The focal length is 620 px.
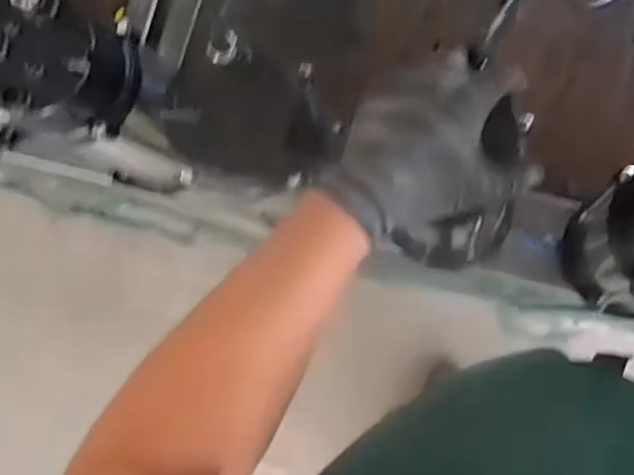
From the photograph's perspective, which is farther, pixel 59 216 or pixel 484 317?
pixel 59 216

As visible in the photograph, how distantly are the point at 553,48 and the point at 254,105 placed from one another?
392 mm

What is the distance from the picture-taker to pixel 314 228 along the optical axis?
0.413m

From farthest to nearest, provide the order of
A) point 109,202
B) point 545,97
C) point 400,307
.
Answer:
point 109,202
point 400,307
point 545,97

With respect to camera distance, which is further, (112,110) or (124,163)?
(124,163)

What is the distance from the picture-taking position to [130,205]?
1.552 meters

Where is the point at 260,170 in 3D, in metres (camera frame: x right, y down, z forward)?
(-0.047, -0.057, 0.534)

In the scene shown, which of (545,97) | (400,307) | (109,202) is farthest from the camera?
(109,202)

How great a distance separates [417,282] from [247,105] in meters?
0.962

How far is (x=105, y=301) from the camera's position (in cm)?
167.8

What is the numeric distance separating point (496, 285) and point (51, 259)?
44.59 inches

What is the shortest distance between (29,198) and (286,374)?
1425mm

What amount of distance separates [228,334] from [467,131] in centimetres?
20.7

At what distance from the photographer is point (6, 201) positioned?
1.653m

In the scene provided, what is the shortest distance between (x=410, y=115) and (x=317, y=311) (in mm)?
145

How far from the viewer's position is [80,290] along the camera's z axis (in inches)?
66.21

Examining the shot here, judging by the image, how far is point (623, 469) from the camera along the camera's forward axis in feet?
1.063

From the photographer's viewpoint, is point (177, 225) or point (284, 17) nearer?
point (284, 17)

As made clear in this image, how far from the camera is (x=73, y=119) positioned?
1.845 feet

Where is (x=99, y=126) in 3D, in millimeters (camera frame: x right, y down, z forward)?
(-190, -98, 568)

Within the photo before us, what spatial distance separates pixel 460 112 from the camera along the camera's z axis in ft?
1.322

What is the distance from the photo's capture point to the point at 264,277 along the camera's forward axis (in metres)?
0.409

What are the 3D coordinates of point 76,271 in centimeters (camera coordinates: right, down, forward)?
(-61.4, 8.9, 166.8)
